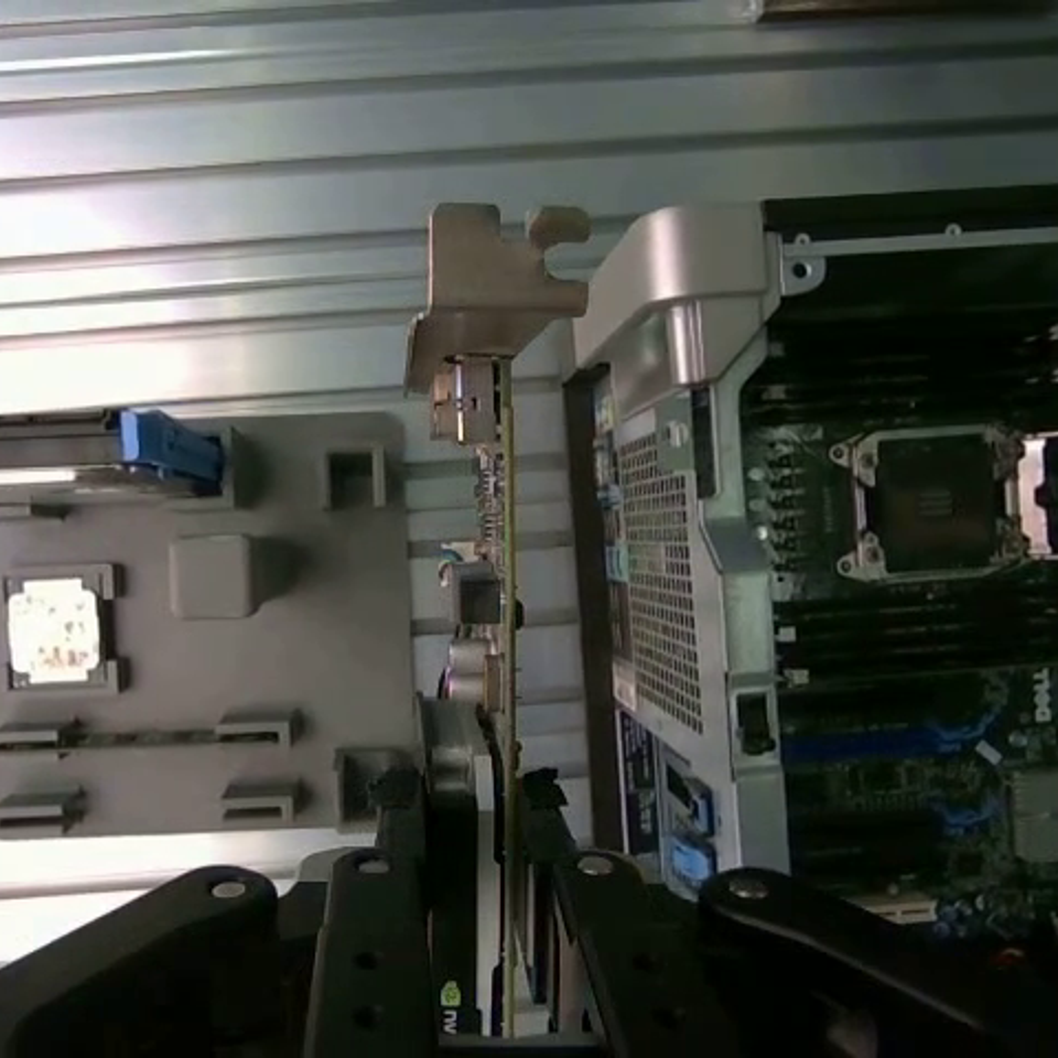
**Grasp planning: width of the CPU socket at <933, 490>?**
8.2 centimeters

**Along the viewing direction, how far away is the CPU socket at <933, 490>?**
42.5 centimeters

